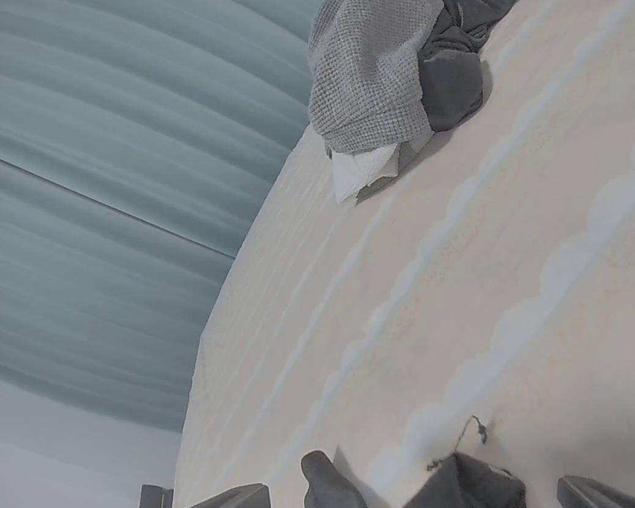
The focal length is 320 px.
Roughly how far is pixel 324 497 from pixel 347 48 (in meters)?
0.271

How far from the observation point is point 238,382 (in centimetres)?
44.3

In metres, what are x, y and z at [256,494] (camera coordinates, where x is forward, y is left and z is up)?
(0.077, 0.022, -0.068)

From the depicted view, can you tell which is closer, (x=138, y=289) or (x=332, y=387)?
(x=332, y=387)

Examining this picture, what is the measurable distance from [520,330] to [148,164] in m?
1.610

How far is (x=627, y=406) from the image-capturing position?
0.168ft

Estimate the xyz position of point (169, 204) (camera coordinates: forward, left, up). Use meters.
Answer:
(1.498, 0.692, 0.243)

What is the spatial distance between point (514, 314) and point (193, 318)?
1.896 metres

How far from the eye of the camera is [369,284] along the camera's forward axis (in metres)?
0.211

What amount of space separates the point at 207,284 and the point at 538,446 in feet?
5.739

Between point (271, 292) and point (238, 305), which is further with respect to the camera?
point (238, 305)

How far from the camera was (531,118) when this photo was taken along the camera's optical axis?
0.140 metres

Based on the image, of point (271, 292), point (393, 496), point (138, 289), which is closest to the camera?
point (393, 496)

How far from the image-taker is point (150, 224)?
1532 mm

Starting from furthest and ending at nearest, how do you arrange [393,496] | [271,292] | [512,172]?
[271,292] → [512,172] → [393,496]

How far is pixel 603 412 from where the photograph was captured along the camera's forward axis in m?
0.056

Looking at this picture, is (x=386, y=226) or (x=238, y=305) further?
(x=238, y=305)

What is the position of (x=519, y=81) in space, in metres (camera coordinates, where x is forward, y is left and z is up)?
(0.164, -0.115, 0.115)

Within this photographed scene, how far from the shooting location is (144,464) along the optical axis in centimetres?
196.4

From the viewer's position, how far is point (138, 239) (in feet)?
5.108

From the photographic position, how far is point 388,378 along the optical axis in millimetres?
151

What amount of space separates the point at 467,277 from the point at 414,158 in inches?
5.32

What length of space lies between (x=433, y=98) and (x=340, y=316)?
0.536ft
